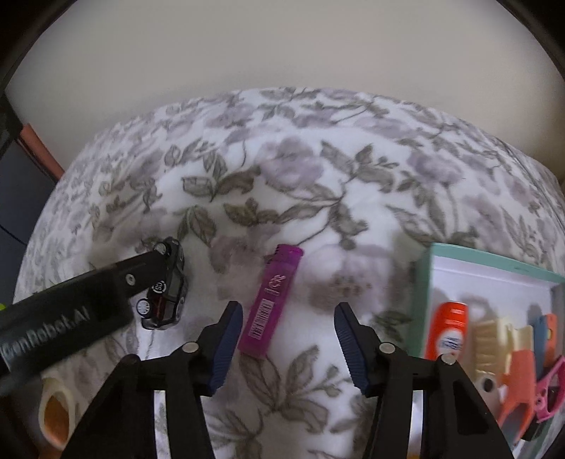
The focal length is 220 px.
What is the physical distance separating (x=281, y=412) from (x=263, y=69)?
1.418 feet

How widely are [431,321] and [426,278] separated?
0.117ft

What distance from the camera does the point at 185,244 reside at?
7.04 inches

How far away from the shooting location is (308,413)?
0.11 m

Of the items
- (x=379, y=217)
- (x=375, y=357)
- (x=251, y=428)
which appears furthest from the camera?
(x=379, y=217)

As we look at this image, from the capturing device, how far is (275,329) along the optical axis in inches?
5.54

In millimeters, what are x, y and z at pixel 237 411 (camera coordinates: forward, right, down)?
(118, -34, 113)

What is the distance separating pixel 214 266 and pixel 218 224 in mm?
38

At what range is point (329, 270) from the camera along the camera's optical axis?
0.504ft

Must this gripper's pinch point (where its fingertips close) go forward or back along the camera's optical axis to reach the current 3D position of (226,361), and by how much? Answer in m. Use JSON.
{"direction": "back", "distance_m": 0.048}

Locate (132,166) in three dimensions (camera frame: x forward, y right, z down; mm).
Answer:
(259, -240, -128)

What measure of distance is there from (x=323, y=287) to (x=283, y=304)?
0.101 feet

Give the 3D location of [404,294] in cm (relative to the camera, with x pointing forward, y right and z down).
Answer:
(13.8, 8.5, 3.3)

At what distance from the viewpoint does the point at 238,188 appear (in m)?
0.20

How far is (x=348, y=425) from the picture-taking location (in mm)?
105

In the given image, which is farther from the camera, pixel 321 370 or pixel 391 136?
pixel 391 136

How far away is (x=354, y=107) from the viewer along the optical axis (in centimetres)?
23.6

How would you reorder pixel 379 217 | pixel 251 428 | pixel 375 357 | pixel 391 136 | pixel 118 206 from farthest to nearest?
1. pixel 118 206
2. pixel 391 136
3. pixel 379 217
4. pixel 251 428
5. pixel 375 357

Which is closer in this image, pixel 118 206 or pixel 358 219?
pixel 358 219

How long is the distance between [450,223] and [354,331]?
14.6cm

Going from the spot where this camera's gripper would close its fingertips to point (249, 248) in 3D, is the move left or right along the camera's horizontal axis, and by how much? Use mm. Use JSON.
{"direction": "left", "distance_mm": 30}

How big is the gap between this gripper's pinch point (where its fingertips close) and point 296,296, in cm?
2.1

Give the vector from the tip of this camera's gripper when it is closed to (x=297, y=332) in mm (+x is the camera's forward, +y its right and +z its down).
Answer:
(9, 6, 20)

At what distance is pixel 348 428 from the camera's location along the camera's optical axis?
0.10 metres

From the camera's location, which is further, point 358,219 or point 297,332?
point 358,219

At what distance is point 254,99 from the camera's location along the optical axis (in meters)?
0.28

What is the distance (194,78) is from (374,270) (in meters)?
0.44
